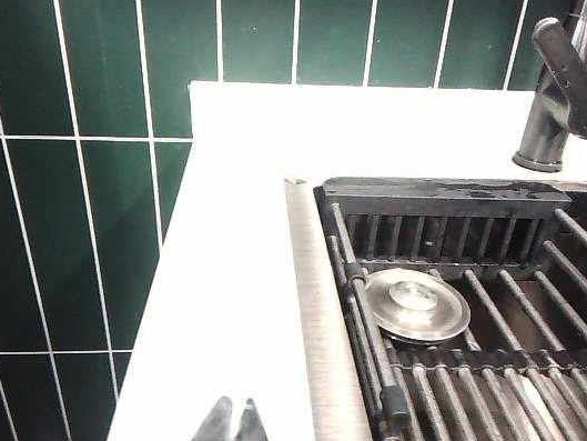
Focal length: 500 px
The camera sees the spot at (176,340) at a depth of 26.6 centimeters.
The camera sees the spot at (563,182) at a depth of 47.3 centimeters.
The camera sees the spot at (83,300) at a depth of 63.4 centimeters.
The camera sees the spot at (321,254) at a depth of 34.2 centimeters.
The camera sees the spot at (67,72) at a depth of 50.8 centimeters.
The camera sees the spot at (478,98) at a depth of 55.0 centimeters.
